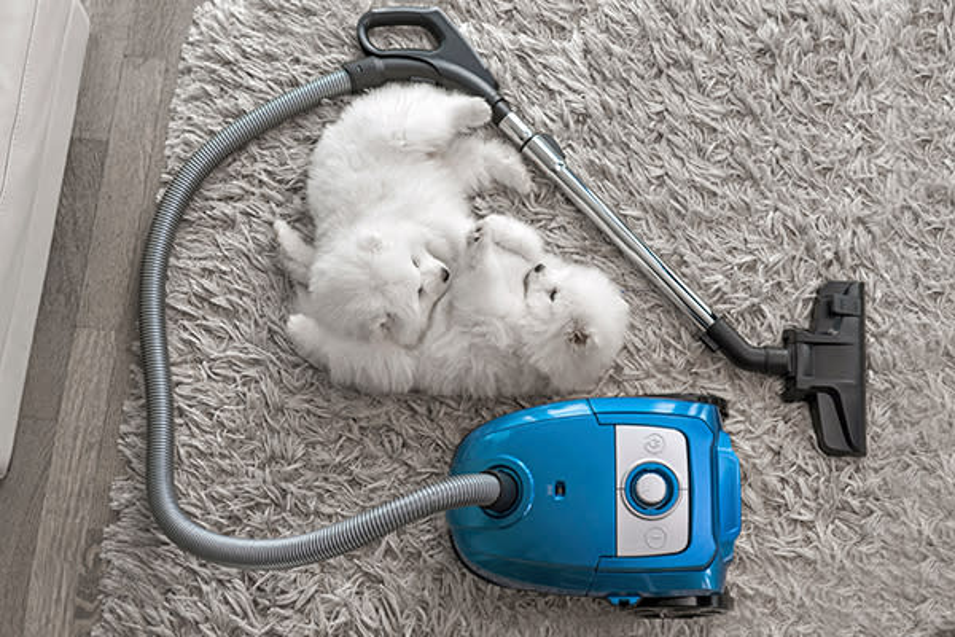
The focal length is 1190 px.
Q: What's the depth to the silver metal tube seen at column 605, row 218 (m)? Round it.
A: 1.7
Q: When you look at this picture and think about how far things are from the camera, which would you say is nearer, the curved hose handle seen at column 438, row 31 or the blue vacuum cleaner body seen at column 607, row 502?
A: blue vacuum cleaner body
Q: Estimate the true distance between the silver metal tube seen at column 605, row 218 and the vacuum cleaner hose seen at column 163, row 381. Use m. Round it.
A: 0.6
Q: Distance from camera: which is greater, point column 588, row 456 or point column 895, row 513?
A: point column 895, row 513
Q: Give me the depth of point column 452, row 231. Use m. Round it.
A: 1.6
